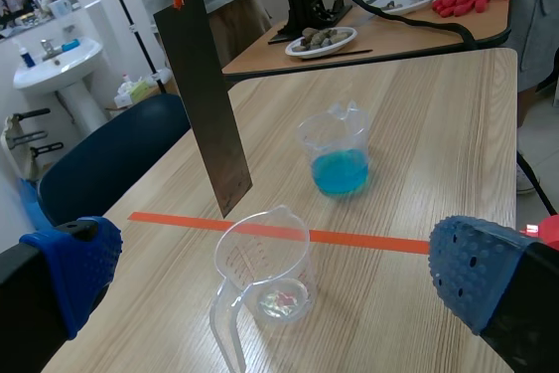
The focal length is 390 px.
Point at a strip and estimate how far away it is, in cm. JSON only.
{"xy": [403, 245], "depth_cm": 42.7}
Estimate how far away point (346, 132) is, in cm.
54.4
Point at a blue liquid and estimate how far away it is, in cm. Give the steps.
Location: (339, 172)
Opposite edges: (312, 178), (367, 167)
Size in pixels = √((367 - 312)² + (178 - 167)²) = 56 px
True size ≈ 7.2 cm
Distance = focal length · true size / size in pixels = 390 · 7.2 / 56 = 50.1 cm
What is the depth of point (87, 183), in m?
0.762
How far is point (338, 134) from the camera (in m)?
0.551
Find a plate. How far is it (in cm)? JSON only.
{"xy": [324, 51], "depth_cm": 92.3}
